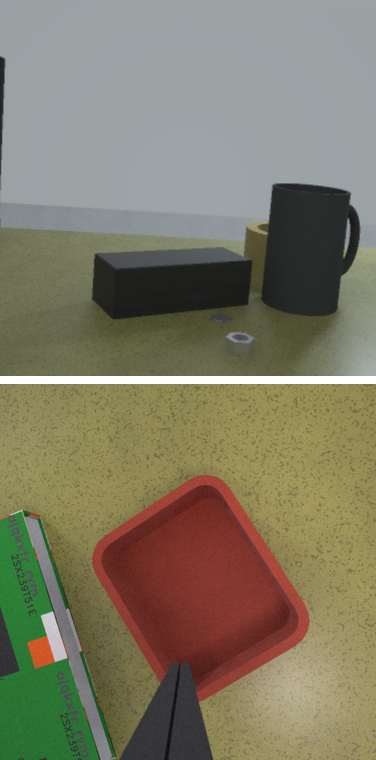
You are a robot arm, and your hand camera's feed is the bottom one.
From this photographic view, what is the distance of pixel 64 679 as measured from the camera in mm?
171

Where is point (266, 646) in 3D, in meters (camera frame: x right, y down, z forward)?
(0.039, 0.037, 0.152)

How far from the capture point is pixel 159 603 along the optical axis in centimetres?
17.8

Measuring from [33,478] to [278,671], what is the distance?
186 mm

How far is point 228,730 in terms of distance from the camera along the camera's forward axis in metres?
0.174

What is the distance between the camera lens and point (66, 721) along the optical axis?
0.561 feet

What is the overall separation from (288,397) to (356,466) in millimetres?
54

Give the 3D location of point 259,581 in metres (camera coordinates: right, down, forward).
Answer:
(0.040, 0.005, 0.169)

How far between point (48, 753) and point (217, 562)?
140 millimetres

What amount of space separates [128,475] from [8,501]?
0.079 meters

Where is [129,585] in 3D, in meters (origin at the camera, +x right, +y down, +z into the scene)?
(-0.033, 0.007, 0.179)

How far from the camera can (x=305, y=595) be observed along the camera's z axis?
0.168 meters

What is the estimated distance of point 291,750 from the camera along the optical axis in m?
0.168

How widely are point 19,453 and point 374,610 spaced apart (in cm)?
22.8

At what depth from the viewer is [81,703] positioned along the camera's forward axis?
0.170 metres

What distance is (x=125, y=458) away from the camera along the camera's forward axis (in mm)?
185

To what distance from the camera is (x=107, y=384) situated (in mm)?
188
